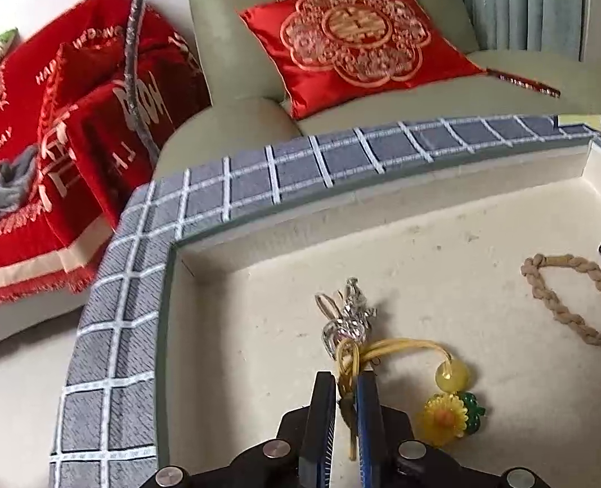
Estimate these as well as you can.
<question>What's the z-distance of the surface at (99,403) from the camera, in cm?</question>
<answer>The range from the camera to the surface at (99,403) is 15.8 centimetres.</answer>
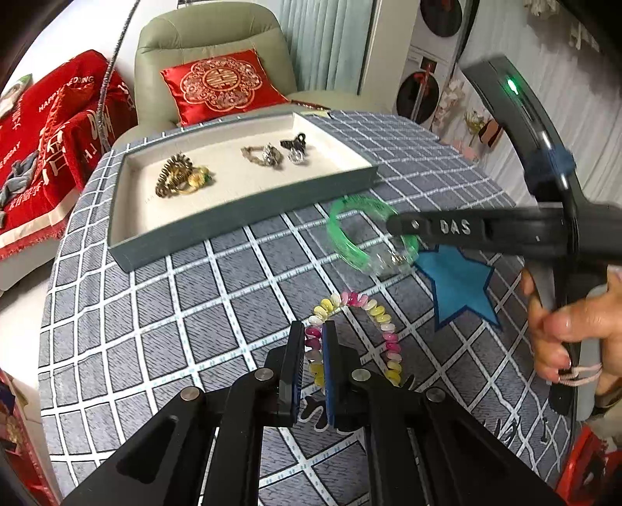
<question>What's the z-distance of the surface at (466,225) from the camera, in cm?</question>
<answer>The range from the camera to the surface at (466,225) is 9.2 centimetres.</answer>
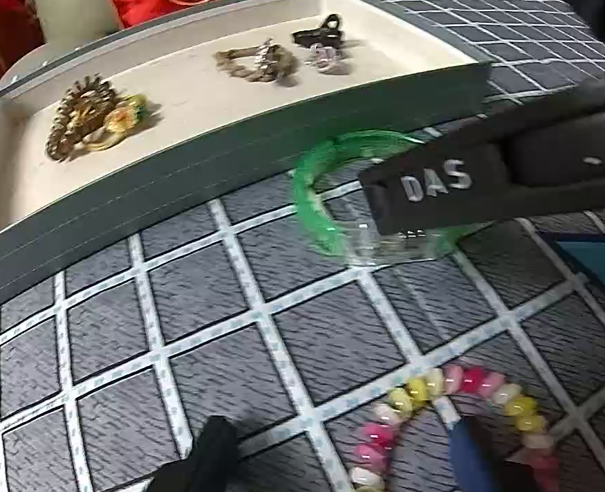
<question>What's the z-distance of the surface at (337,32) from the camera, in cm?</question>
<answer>The range from the camera to the surface at (337,32) is 27.8 centimetres.</answer>
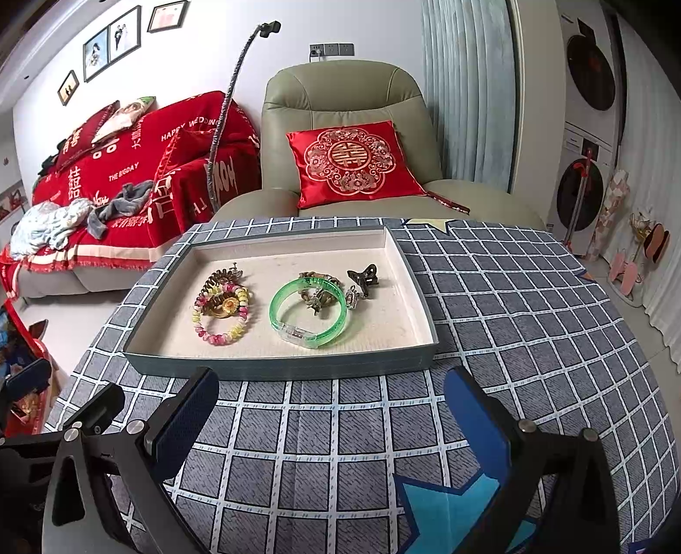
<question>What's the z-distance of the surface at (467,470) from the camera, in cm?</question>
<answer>The range from the camera to the surface at (467,470) is 13.7 centimetres.</answer>
